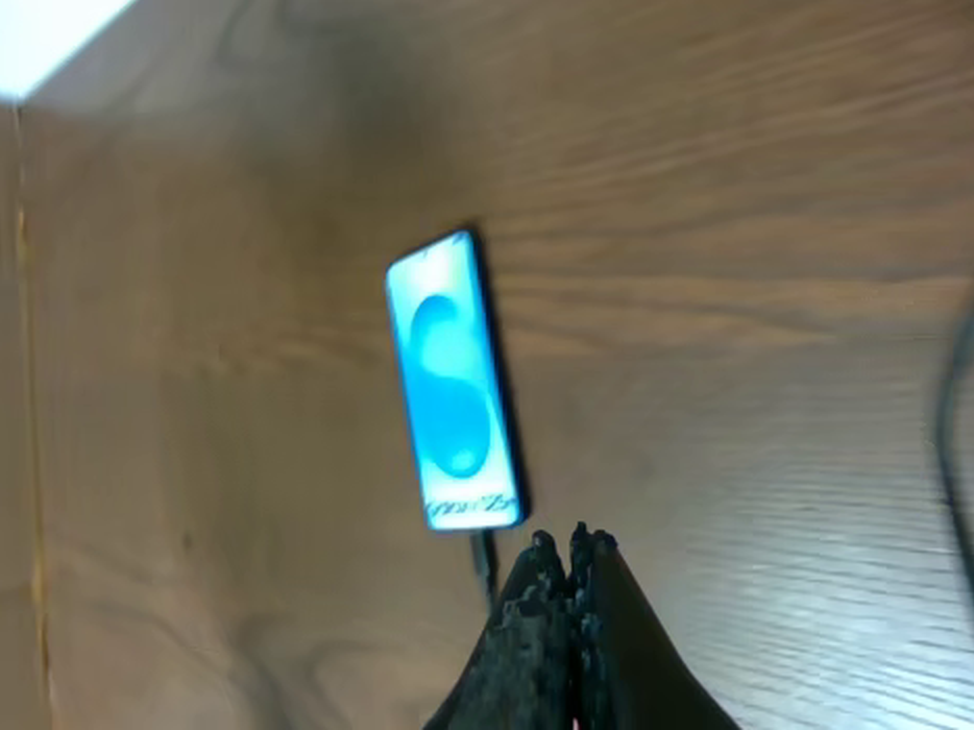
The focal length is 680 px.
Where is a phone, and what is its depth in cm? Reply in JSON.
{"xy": [457, 405], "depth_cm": 36.1}
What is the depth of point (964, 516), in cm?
22.7
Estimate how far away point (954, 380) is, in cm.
22.8
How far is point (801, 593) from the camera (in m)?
0.26
